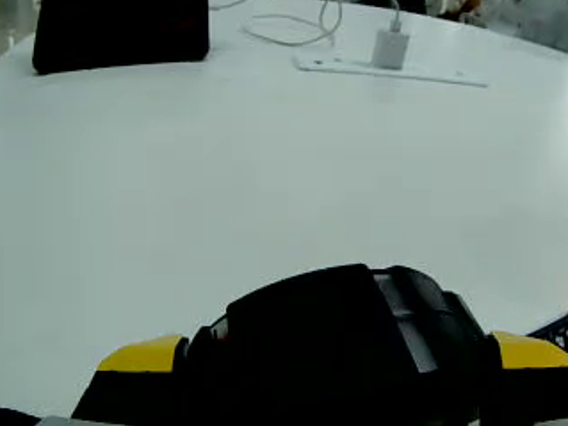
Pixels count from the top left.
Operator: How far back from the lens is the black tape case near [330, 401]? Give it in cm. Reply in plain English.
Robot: The black tape case near [330, 401] appears at a camera distance of 6.8 centimeters.
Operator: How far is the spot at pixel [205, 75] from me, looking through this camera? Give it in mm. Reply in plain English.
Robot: The spot at pixel [205, 75] appears at a camera distance of 398 millimeters.
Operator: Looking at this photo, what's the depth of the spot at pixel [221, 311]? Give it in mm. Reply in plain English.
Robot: Seen from the camera, the spot at pixel [221, 311] lies at a depth of 177 millimeters.
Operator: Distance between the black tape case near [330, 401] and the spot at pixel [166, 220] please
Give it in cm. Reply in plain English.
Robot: The distance separating the black tape case near [330, 401] and the spot at pixel [166, 220] is roughly 17.4 centimeters.
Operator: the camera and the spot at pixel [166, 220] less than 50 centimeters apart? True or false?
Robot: True.
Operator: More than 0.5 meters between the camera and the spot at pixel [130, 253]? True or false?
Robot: False.
